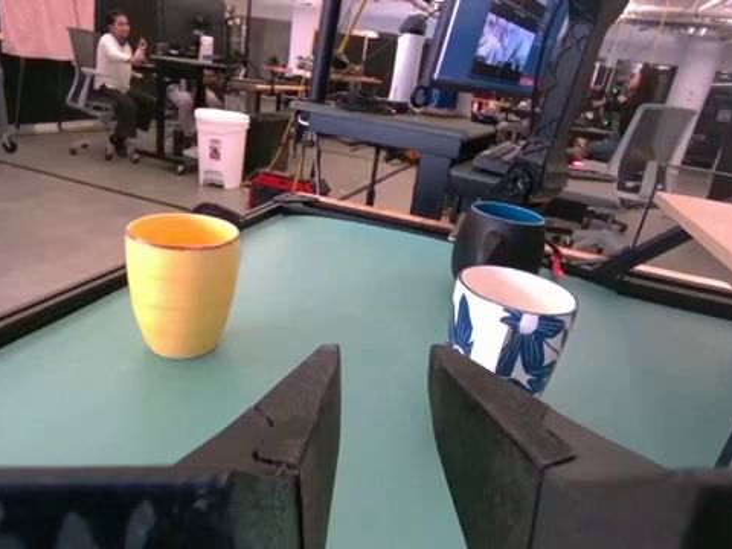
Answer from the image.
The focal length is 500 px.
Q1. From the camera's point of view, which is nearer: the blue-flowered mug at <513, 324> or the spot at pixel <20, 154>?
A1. The blue-flowered mug at <513, 324> is the nearer one.

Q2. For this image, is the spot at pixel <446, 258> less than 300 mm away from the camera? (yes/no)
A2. No.

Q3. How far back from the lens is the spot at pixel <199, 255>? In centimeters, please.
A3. It's 35.8 cm away.

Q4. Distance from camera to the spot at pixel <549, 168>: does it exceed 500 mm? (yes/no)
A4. Yes.

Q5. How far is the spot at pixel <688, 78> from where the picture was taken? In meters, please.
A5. The camera is 3.940 m from the spot at pixel <688, 78>.

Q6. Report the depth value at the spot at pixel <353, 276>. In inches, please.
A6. About 24.0 in.

